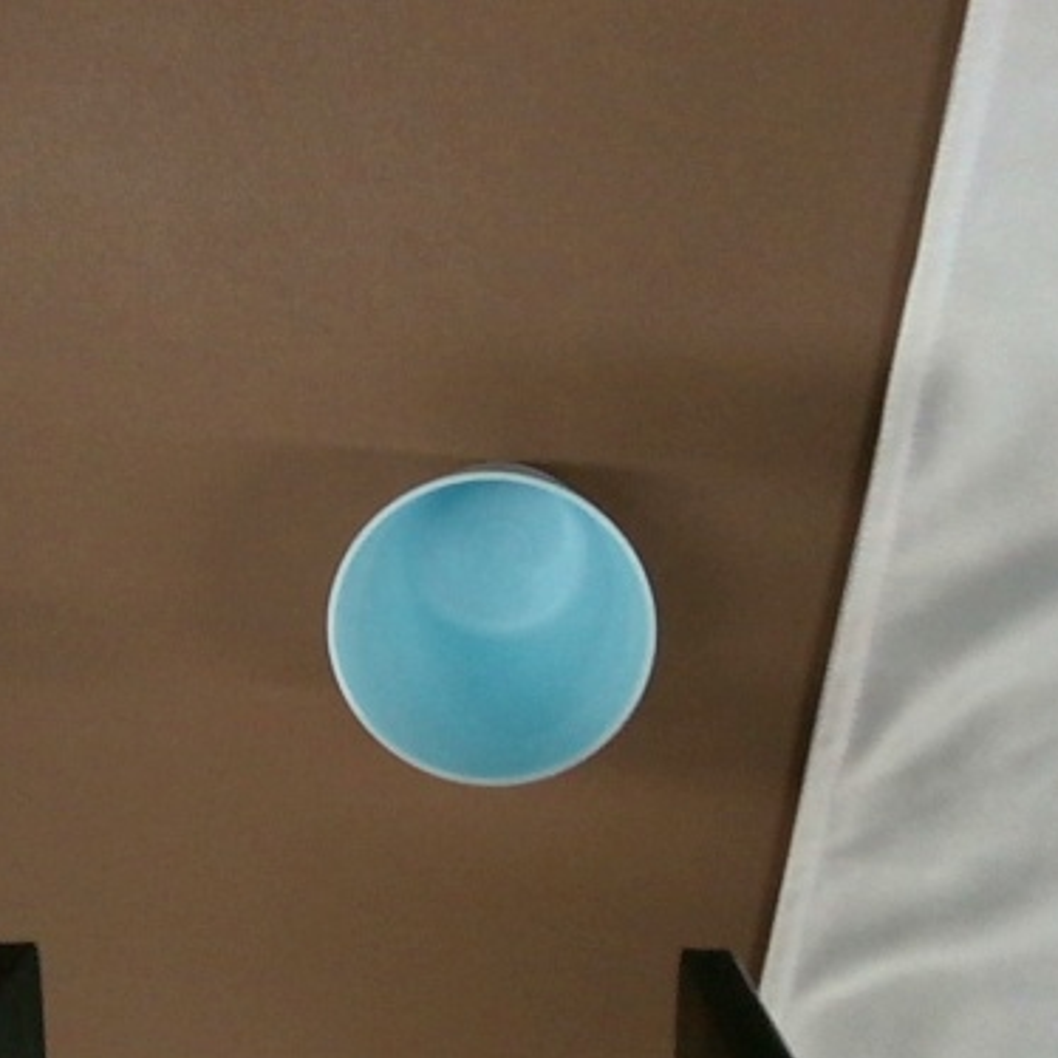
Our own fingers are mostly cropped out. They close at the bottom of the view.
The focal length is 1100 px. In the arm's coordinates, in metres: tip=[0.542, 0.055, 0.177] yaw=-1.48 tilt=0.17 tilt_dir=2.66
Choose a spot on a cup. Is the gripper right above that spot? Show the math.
Cup: at (490, 620)
Going straight down, the gripper lands at: (427, 739)
Gap right in the image ≈ 0.014 m
Gap up in the image ≈ 0.014 m
Image right, in the arm's axes = (cos(yaw), sin(yaw)) = (cos(-1.48), sin(-1.48)) = (0.091, -0.996)
Image up, in the arm's axes = (-sin(yaw), cos(yaw)) = (0.996, 0.091)
Move = gap right · image right + gap up · image up = 0.014 · (0.091, -0.996) + 0.014 · (0.996, 0.091) = (0.015, -0.013) m
Goal = tip + move = (0.542, 0.055) + (0.015, -0.013) = (0.557, 0.042) m
Length of the move = √(0.015² + (-0.013)²) = 0.01985 m
Lined up (within 0.02 m)? 0.01985 < 0.02, so yes
